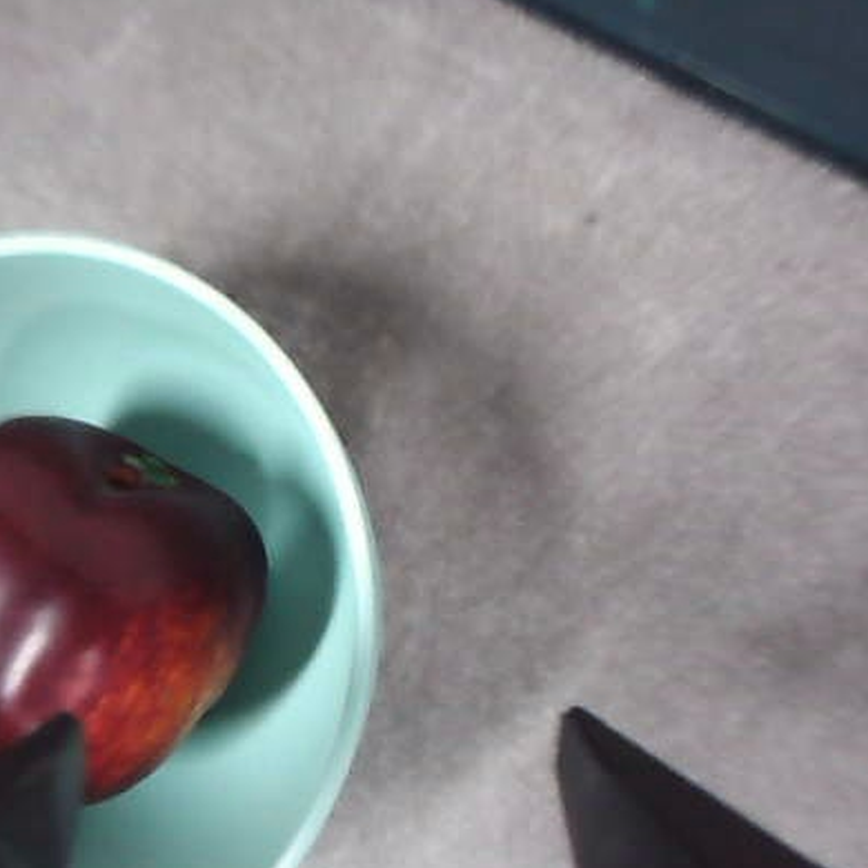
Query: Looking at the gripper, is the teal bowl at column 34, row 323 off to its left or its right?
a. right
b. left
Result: b
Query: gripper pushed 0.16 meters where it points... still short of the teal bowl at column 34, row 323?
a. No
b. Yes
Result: a
